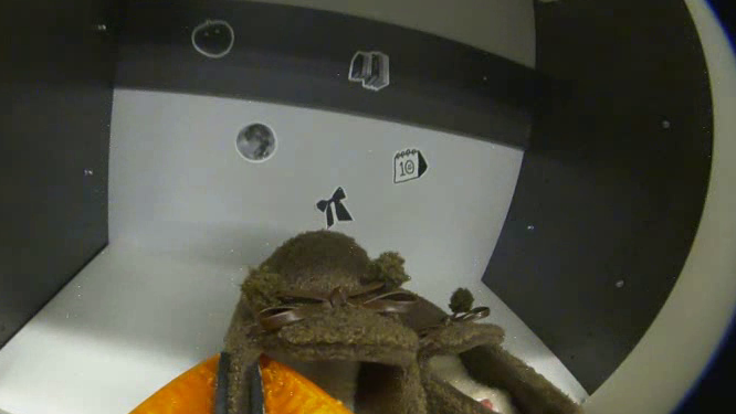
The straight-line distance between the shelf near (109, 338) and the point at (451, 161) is 41.1 cm.
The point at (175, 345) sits 23.0 cm from the camera.
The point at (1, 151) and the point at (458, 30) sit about 45.9 cm from each other.
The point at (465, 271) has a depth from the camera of 49.3 cm.
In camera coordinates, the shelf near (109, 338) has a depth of 20.4 cm.
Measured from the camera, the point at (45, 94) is 16.1 cm away.
